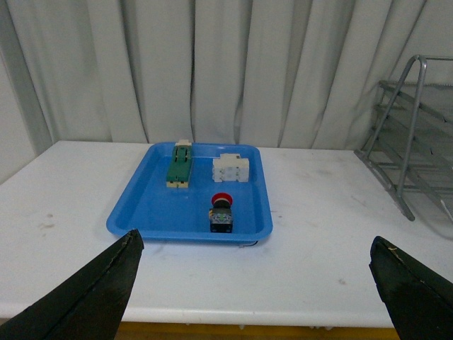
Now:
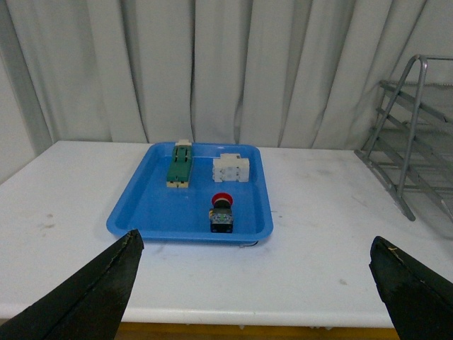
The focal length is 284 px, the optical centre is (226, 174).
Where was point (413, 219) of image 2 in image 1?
[413, 219]
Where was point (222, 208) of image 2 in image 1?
[222, 208]
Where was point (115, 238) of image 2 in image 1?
[115, 238]
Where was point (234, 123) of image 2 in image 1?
[234, 123]
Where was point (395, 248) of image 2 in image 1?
on the gripper
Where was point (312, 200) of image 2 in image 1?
[312, 200]
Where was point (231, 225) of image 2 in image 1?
[230, 225]
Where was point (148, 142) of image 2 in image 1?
[148, 142]
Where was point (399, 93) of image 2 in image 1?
[399, 93]
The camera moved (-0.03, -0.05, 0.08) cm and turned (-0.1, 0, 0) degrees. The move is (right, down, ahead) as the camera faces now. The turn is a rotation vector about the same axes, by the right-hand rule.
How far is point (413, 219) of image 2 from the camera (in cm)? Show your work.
Same point in image 1: (413, 219)
Lens distortion: small
With the camera's turn undone = (413, 219) rotated by (0.1, 0, 0) degrees = (413, 218)
Disparity in y = 218 - 219 = -1 px, too small to triangulate
Depth ~ 51.4 cm
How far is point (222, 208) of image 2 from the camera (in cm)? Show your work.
Same point in image 1: (222, 208)
Lens distortion: small
With the camera's turn undone = (222, 208) rotated by (0.1, 0, 0) degrees = (222, 207)
Disparity in y = 207 - 208 = -1 px, too small to triangulate
Depth ~ 47.8 cm
